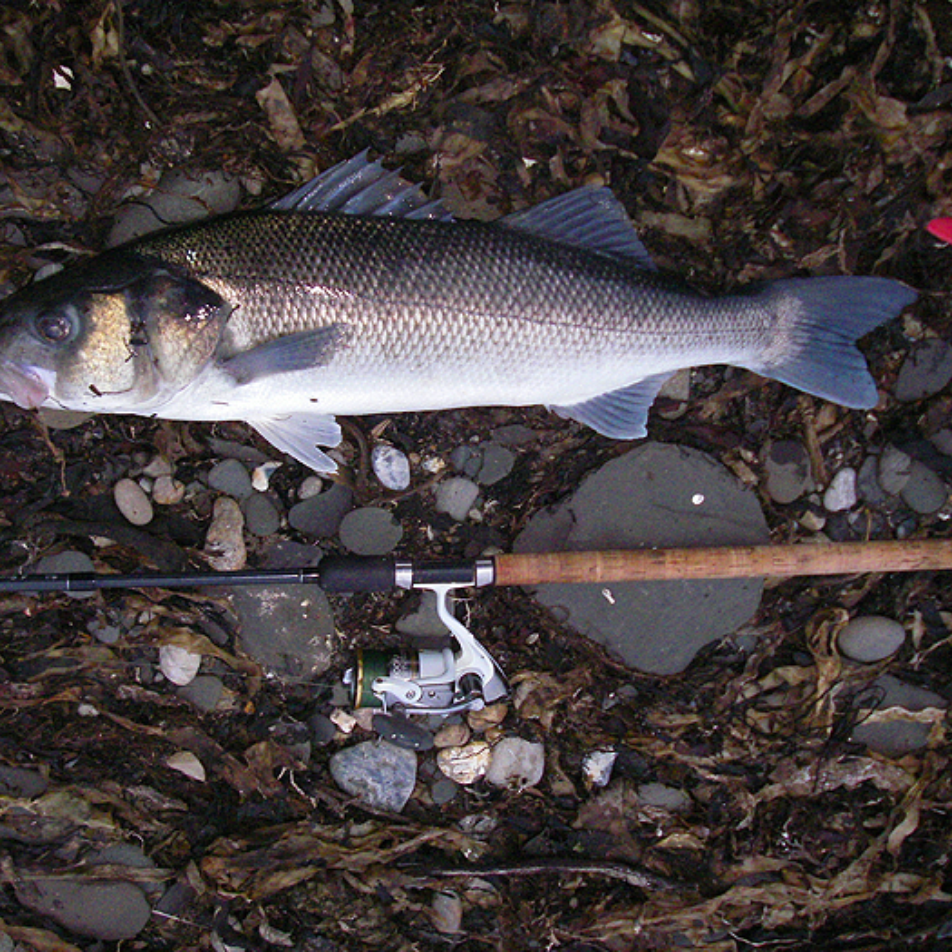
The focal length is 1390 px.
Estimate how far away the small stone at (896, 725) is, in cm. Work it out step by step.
Edges: (856, 702), (931, 731)
Actual span ~ 5.9 cm
Span in pixels = sqrt((931 - 856)**2 + (731 - 702)**2) = 80 px
Depth = focal length * actual span / span in pixels = 1390 * 5.9 / 80 = 102.5 cm
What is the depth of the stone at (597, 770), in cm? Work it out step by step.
Edges: (599, 749), (599, 788)
Actual span ~ 2.7 cm
Span in pixels = 788 - 749 = 39 px
Depth = focal length * actual span / span in pixels = 1390 * 2.7 / 39 = 96.2 cm
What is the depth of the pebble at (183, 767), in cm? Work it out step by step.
Edges: (166, 759), (206, 779)
Actual span ~ 3.2 cm
Span in pixels = sqrt((206 - 166)**2 + (779 - 759)**2) = 45 px
Depth = focal length * actual span / span in pixels = 1390 * 3.2 / 45 = 98.8 cm
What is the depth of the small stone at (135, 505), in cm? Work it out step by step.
Edges: (117, 482), (148, 523)
Actual span ~ 3.9 cm
Span in pixels = sqrt((148 - 117)**2 + (523 - 482)**2) = 51 px
Depth = focal length * actual span / span in pixels = 1390 * 3.9 / 51 = 106.3 cm
